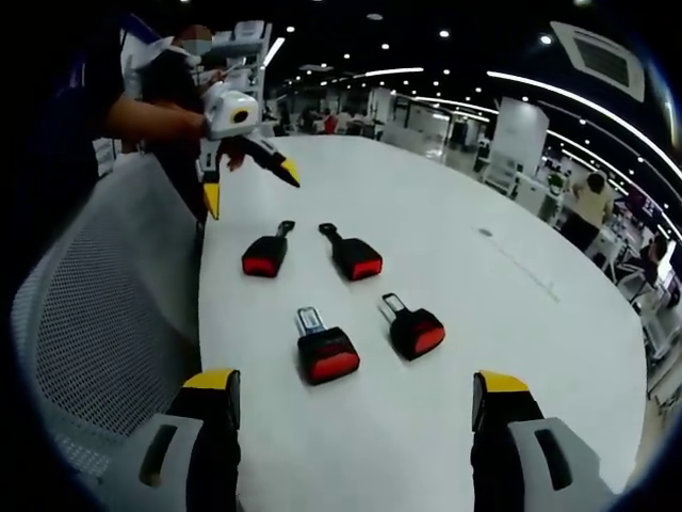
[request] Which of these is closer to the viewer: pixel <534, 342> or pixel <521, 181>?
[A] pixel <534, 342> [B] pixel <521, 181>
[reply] A
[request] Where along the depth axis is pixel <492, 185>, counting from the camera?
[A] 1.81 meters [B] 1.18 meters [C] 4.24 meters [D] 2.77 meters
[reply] D
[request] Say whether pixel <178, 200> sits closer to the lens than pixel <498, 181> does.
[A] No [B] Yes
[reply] B
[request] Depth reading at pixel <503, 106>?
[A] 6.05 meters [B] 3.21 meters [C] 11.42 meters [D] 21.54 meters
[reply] B
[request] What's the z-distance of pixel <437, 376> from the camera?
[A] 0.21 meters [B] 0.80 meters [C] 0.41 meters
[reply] A
